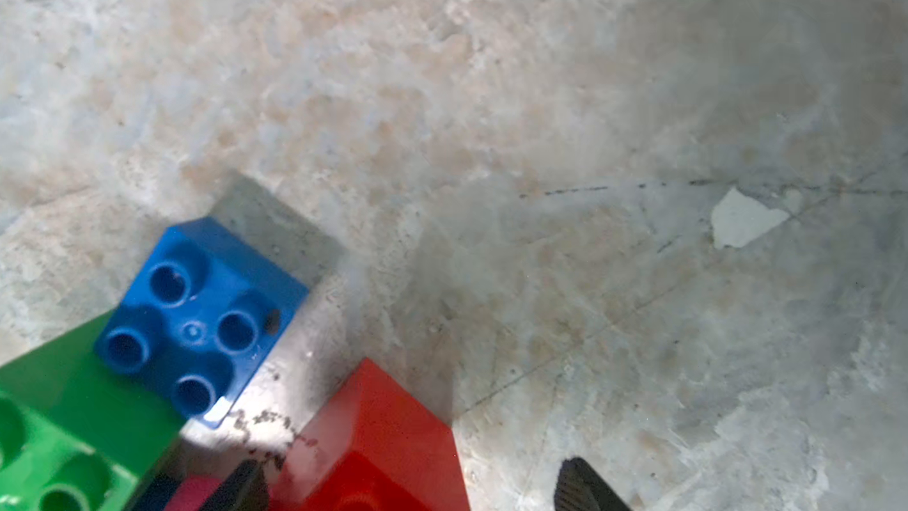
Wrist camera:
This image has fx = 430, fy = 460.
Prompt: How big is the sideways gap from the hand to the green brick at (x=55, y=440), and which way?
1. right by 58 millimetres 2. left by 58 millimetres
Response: 2. left by 58 millimetres

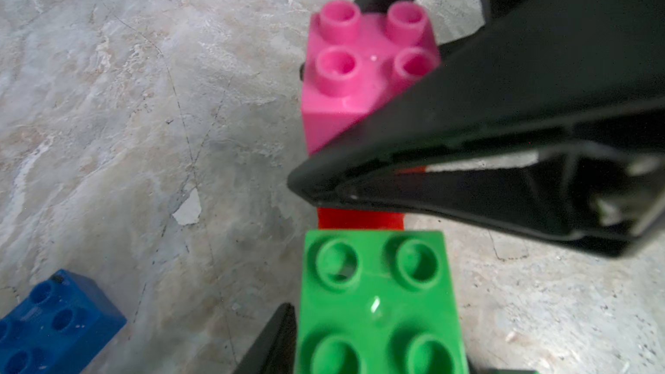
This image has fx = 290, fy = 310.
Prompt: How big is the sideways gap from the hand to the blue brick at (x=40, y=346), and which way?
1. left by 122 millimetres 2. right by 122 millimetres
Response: 1. left by 122 millimetres

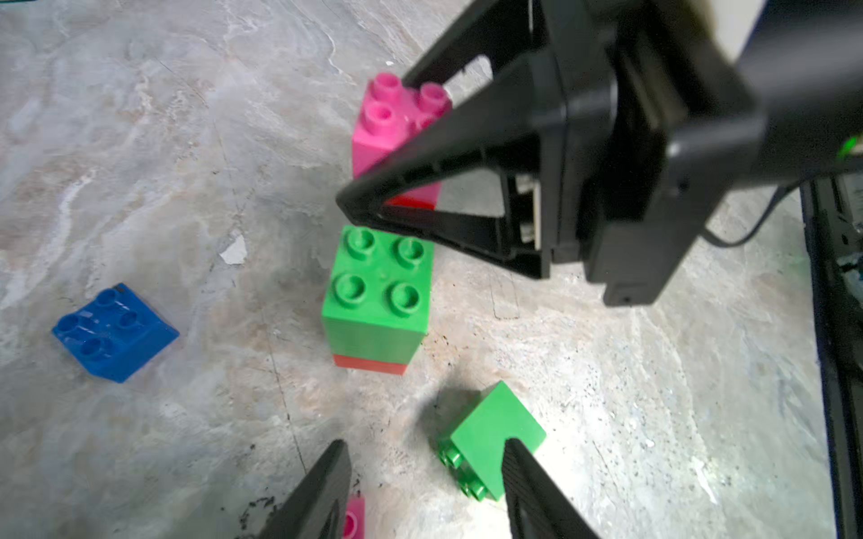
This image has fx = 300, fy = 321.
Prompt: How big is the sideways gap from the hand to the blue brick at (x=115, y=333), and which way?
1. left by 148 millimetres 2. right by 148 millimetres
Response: 1. left by 148 millimetres

